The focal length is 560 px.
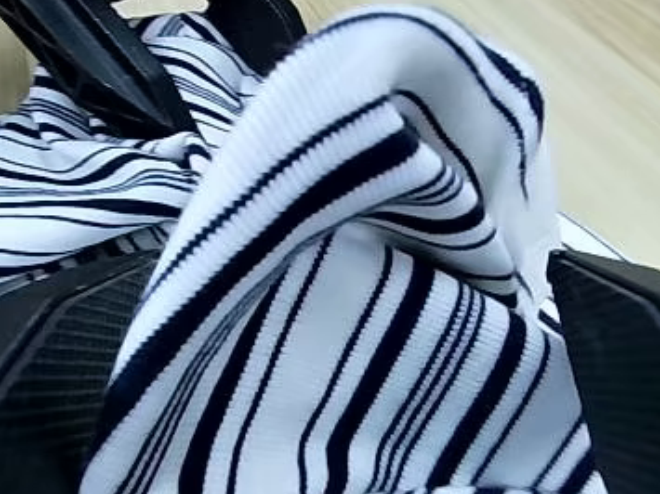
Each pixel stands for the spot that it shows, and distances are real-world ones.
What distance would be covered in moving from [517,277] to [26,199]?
12.1cm

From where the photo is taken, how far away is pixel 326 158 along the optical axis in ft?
0.234

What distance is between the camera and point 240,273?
0.077m

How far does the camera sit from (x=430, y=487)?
0.348 feet

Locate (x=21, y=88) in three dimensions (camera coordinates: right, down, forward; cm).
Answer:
(-11.0, -5.7, 20.9)

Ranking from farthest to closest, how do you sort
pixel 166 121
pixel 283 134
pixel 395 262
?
pixel 166 121 > pixel 395 262 > pixel 283 134

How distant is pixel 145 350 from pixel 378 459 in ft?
0.164

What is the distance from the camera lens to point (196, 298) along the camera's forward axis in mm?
76

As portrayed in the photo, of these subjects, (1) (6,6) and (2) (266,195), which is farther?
(1) (6,6)

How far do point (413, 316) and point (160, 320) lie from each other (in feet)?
0.143

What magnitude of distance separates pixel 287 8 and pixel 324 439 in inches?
5.52

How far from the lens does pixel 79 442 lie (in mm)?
72

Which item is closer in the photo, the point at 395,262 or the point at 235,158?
the point at 235,158

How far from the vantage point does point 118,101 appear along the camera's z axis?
0.153m

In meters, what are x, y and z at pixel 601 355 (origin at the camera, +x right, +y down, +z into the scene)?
(0.038, 0.015, 0.077)

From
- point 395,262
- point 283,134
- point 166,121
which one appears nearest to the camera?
point 283,134

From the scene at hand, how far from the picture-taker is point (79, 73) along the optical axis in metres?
0.157

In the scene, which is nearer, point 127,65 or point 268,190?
point 268,190

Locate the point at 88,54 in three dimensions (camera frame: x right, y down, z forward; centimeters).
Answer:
(-6.3, -5.1, 15.2)

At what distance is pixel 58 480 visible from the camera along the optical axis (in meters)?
0.070

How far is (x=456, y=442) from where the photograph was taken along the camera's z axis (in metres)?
0.106

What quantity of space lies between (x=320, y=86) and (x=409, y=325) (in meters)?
0.048
